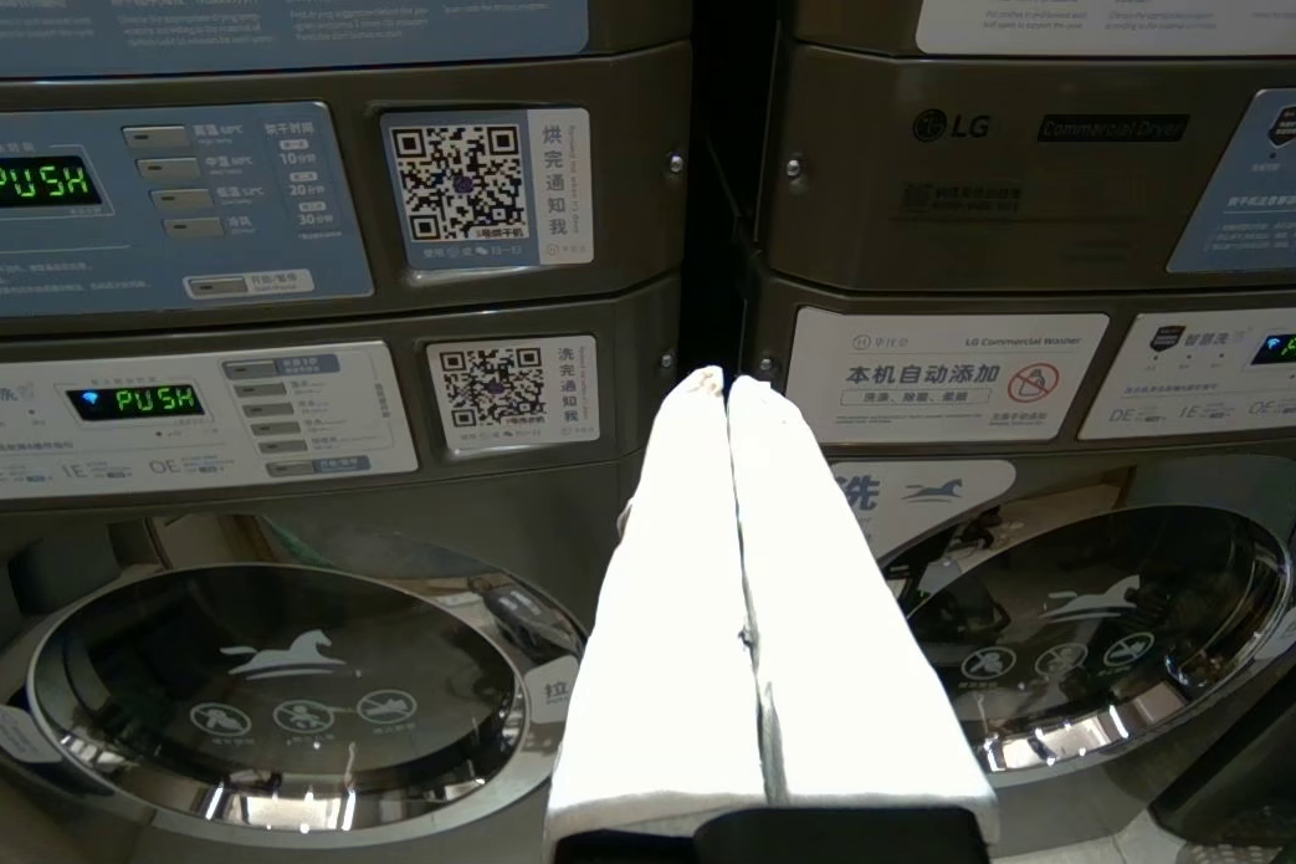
Input: When the QR sticker @ (x=459, y=159) and the red prohibition sign @ (x=1033, y=383) are slid together sideways, which edge of the QR sticker @ (x=459, y=159) makes contact, right or left?
Output: right
Input: If the QR sticker @ (x=459, y=159) and the red prohibition sign @ (x=1033, y=383) were both pushed rightward across the camera's view, which of the red prohibition sign @ (x=1033, y=383) or the QR sticker @ (x=459, y=159) would be in the lead?
Output: the red prohibition sign
